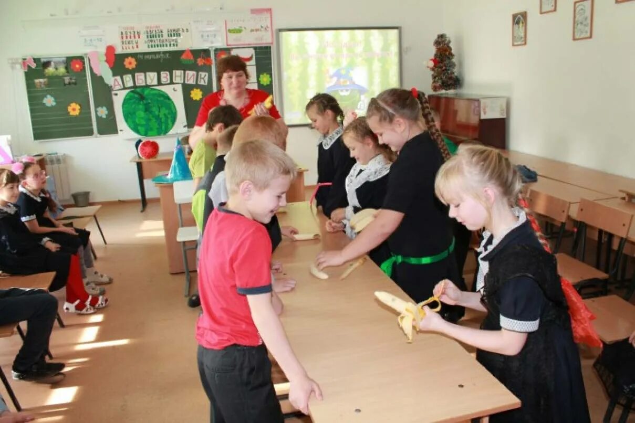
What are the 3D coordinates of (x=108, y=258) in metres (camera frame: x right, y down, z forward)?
(-1.99, 0.45, 4.91)

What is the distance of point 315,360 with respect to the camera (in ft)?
4.55

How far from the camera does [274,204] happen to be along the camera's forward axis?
1.33 metres

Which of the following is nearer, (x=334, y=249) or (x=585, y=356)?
(x=334, y=249)

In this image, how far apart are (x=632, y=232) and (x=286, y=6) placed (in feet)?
16.8

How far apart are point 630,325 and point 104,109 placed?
6214 mm

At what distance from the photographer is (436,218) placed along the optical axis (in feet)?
6.59

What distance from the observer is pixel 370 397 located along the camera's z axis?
4.01 ft

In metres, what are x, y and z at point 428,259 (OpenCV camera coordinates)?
(0.44, 0.19, 2.05)

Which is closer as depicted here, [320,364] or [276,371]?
[320,364]

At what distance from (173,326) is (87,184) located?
13.6ft

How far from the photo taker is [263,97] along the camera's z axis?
3686 mm

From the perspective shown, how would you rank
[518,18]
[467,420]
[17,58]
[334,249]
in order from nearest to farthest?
[467,420] → [334,249] → [518,18] → [17,58]

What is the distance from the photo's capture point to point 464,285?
3.07 meters

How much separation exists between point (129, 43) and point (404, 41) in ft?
11.8

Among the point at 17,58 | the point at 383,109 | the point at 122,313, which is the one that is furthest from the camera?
the point at 17,58

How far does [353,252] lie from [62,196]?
5920mm

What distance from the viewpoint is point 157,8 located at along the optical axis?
6395 millimetres

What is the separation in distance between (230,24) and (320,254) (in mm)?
5298

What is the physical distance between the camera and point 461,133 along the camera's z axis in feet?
18.7

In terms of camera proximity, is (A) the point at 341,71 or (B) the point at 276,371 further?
(A) the point at 341,71

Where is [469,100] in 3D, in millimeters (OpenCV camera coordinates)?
(1628, -1191, 5508)

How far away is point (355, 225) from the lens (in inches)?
87.9
